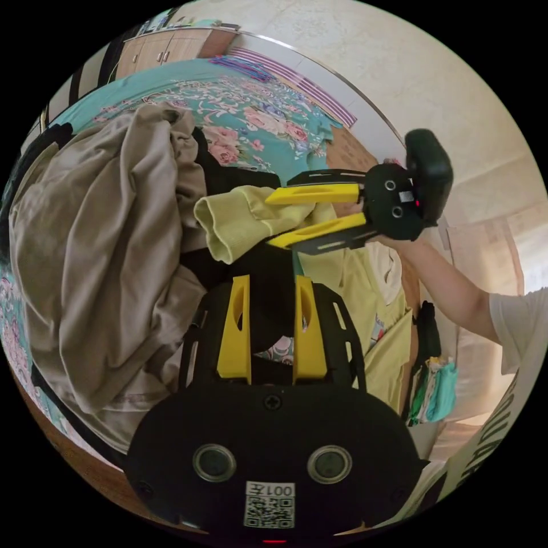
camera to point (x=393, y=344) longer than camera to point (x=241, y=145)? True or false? True
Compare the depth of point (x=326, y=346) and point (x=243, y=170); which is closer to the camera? That would be point (x=326, y=346).
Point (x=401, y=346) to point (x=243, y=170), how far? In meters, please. Somewhere around 0.937 m.
